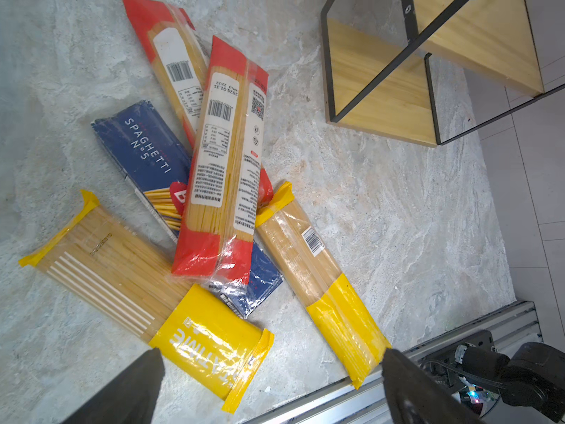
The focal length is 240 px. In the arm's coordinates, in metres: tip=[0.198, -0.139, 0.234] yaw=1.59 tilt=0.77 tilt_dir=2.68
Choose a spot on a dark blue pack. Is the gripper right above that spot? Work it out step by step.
Dark blue pack: pixel (139, 140)
Spot straight below the gripper: (205, 300)
Error right in the image ≈ -0.083 m
Error up in the image ≈ 0.167 m
Image right, in the arm's axes = (cos(yaw), sin(yaw)) = (cos(1.59), sin(1.59)) = (-0.019, 1.000)
Image up, in the arm's axes = (-sin(yaw), cos(yaw)) = (-1.000, -0.019)
Move = error right × image right + error up × image up = -0.083 × (-0.019, 1.000) + 0.167 × (-1.000, -0.019) = (-0.165, -0.086) m
Goal = tip + move = (0.198, -0.139) + (-0.165, -0.086) = (0.033, -0.225) m
Length of the move = √((-0.165)² + (-0.086)²) = 0.186 m
Lined up (within 0.02 m)? 0.186 ≥ 0.02, so no
